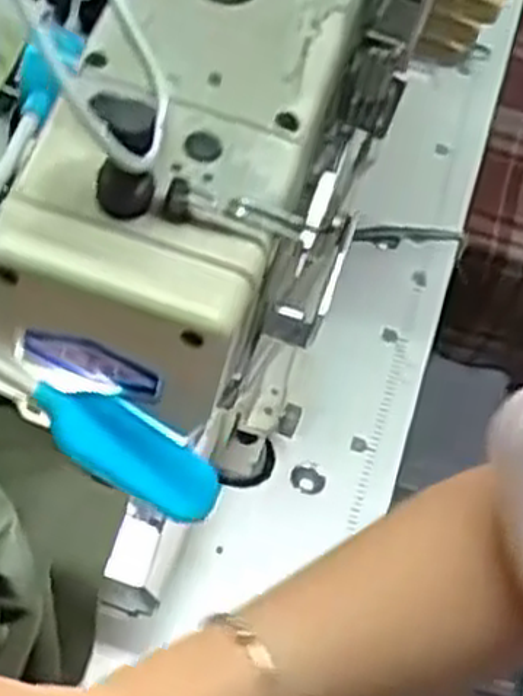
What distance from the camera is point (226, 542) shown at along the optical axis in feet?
2.09

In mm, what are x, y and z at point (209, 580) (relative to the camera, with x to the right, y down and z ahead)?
(-34, 151, 641)

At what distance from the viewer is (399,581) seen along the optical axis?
0.36 m

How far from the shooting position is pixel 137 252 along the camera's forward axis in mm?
348

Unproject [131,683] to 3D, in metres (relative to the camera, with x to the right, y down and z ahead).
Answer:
(-0.047, 0.124, 0.357)

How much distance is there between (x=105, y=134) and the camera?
319 millimetres

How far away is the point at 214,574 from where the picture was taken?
25.25 inches

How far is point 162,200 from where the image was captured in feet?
1.18

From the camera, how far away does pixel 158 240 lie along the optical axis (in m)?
0.35

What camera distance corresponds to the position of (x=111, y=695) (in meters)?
0.35

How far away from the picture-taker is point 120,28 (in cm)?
38.8
